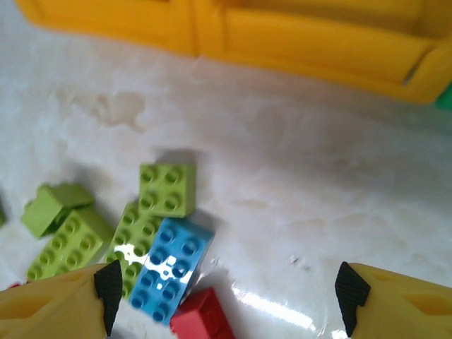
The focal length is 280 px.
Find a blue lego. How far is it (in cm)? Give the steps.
Pixel: (181, 244)
Opposite edges: (149, 313), (190, 222)
Span in the image = √((190 − 149)² + (313 − 222)²) = 100 px
Real span ≈ 6.4 cm
Distance from the camera = focal length × real span ÷ span in the image = 280 × 6.4 ÷ 100 = 17.9 cm
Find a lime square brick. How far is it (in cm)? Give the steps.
Pixel: (167, 183)
Opposite edges: (139, 189), (195, 191)
Span in the image = √((195 − 139)² + (191 − 189)²) = 56 px
Real span ≈ 3.5 cm
Distance from the camera = focal length × real span ÷ span in the image = 280 × 3.5 ÷ 56 = 17.5 cm
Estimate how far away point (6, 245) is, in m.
0.226
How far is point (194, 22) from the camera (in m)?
0.141
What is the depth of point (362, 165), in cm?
16.4
